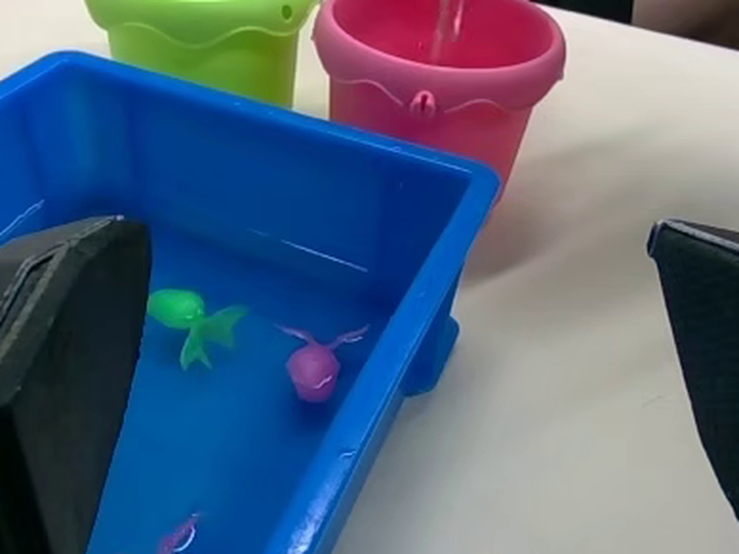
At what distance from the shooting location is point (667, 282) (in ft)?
0.318

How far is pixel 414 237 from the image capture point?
11.43 inches

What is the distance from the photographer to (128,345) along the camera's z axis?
0.284 feet

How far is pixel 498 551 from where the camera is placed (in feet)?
0.808

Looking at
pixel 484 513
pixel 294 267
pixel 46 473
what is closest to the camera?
pixel 46 473

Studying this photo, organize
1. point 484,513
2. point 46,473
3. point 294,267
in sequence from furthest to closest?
point 294,267 → point 484,513 → point 46,473

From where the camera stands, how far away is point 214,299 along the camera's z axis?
30.7cm

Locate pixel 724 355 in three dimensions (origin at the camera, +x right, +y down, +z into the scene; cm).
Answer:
(3.9, 0.9, 8.3)

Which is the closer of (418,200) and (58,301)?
(58,301)

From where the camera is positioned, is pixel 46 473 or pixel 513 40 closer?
pixel 46 473

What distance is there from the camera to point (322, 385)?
0.266m

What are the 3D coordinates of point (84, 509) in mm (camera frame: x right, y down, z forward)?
(-28, 23, 71)

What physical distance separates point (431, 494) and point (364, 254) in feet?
0.324

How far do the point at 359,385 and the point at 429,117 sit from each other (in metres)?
0.145

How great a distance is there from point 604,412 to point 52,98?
251 millimetres

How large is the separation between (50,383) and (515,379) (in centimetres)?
25.2

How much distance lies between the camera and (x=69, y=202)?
315mm

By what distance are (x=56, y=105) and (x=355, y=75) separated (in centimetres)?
12.1

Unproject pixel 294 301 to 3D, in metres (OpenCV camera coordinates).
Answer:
(-0.032, 0.010, 0.312)

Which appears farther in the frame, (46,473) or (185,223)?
(185,223)

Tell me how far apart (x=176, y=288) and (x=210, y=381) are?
0.054 metres

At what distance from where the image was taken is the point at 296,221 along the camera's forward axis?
0.310m

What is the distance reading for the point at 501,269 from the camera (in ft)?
1.145
